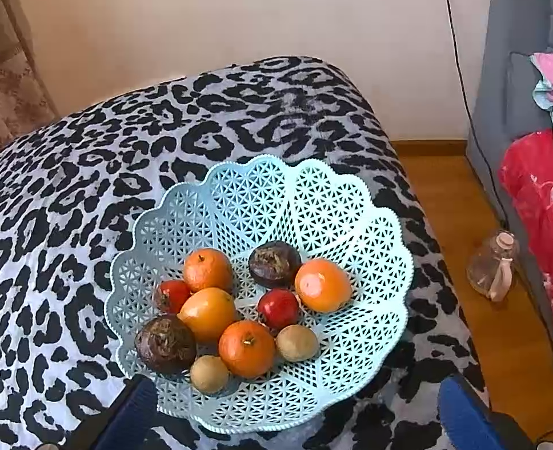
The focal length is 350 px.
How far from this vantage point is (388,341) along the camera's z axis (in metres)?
0.192

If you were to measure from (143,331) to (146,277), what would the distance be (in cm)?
6.4

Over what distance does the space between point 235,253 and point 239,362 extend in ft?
0.373

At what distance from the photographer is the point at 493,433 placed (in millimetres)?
64

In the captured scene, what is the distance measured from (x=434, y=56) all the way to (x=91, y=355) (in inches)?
53.09

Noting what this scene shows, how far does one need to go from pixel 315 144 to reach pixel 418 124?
3.774 feet

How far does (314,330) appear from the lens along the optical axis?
25.1 cm

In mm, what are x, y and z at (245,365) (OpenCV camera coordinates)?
(-21, 90, 214)

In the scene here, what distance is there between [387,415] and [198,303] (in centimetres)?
15.3

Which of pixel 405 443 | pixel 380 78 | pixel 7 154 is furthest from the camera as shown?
pixel 380 78

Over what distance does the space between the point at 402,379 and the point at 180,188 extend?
9.14 inches

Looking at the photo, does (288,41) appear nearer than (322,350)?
No

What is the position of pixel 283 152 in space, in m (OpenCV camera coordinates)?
(0.007, -0.079, 0.380)

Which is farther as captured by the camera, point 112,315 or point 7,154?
point 7,154

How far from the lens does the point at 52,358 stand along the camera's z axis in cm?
26.0

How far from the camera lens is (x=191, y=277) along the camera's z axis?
0.261 metres

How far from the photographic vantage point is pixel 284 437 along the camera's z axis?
7.96 inches

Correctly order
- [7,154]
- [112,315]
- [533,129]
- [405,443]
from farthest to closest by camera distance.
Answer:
1. [533,129]
2. [7,154]
3. [112,315]
4. [405,443]

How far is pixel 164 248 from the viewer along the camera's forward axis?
0.941ft

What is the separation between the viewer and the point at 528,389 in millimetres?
737

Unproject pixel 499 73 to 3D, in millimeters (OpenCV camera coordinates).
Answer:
(771, -577, 988)

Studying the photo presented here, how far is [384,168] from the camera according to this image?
1.146 feet

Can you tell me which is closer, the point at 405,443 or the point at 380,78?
the point at 405,443
